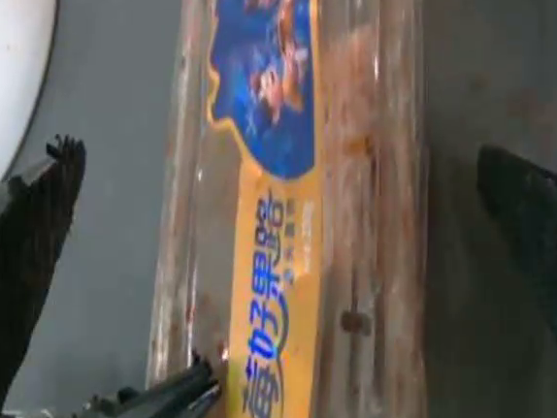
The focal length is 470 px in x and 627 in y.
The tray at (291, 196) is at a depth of 0.137 m.
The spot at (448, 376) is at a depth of 0.155 m.
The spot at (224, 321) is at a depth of 0.146 m.
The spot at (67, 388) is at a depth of 0.251 m.
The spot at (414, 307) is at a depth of 0.130 m.
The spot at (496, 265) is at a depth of 0.152 m.
